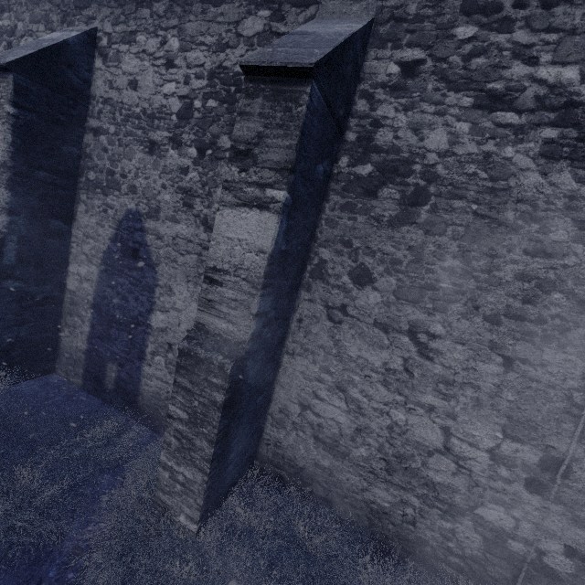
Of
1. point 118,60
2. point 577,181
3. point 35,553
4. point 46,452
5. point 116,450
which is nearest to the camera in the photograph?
point 577,181

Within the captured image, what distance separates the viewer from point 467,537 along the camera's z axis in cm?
313

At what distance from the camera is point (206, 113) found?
394 cm

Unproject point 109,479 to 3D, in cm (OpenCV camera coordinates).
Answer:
(-233, 238, 372)

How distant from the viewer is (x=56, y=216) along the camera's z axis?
15.8 feet

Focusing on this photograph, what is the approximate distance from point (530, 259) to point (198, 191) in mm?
3941

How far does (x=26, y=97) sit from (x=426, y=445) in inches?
268

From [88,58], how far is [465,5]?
5206 mm

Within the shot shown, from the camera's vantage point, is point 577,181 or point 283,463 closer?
point 577,181

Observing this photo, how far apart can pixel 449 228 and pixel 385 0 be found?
8.16 ft

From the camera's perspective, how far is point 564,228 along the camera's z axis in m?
2.66

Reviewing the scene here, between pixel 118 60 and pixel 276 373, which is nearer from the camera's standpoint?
pixel 276 373

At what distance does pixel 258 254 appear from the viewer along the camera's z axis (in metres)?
2.60

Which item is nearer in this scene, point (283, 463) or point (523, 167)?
point (523, 167)

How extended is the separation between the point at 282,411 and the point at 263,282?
2.03 metres

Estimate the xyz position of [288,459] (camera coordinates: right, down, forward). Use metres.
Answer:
(-0.05, 2.20, 3.86)

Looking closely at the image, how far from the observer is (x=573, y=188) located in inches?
103

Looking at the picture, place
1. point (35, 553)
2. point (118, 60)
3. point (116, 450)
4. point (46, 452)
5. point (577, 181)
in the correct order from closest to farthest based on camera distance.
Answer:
point (577, 181) → point (35, 553) → point (46, 452) → point (116, 450) → point (118, 60)

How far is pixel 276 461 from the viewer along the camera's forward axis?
3.92m

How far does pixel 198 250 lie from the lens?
13.6ft

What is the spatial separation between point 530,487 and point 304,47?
465 centimetres

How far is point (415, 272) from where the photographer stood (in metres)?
3.14

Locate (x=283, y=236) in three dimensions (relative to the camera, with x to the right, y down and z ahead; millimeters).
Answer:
(-81, -526, 2738)
